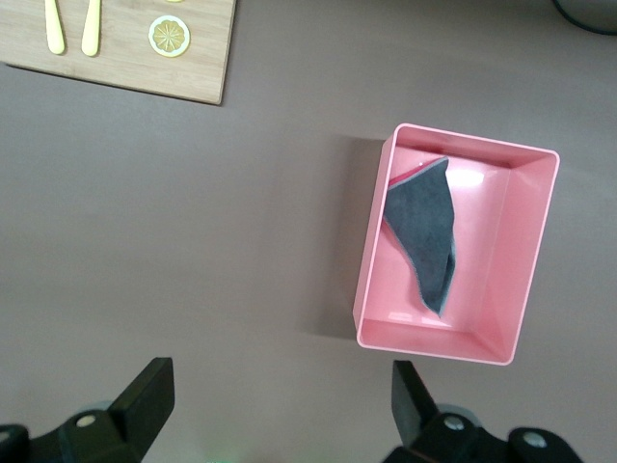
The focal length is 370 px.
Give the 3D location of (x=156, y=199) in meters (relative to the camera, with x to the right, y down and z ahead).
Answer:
(-0.247, -0.054, 0.596)

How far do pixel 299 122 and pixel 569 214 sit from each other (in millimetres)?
483

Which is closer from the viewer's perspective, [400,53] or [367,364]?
[400,53]

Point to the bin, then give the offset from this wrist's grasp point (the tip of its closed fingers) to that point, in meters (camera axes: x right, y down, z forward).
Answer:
[524, 259], offset (0.332, -0.019, 0.392)

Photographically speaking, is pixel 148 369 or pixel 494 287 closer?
pixel 148 369

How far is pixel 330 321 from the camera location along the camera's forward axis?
0.64m

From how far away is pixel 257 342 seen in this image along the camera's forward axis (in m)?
0.63

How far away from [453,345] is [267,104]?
0.48 metres

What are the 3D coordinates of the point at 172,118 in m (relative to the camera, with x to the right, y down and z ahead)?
(-0.218, -0.180, 0.583)

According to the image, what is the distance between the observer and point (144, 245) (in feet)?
1.98

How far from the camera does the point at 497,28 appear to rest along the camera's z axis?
1.940 feet

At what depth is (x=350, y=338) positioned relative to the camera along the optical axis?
25.19 inches

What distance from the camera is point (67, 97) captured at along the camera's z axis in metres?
0.57

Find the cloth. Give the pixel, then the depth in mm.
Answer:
(424,226), 608 mm

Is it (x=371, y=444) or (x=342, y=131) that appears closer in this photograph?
(x=342, y=131)

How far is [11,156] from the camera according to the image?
577 mm

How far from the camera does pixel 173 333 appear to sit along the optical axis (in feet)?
2.04

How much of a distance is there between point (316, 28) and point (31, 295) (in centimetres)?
62.9

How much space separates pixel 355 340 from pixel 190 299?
28.7cm
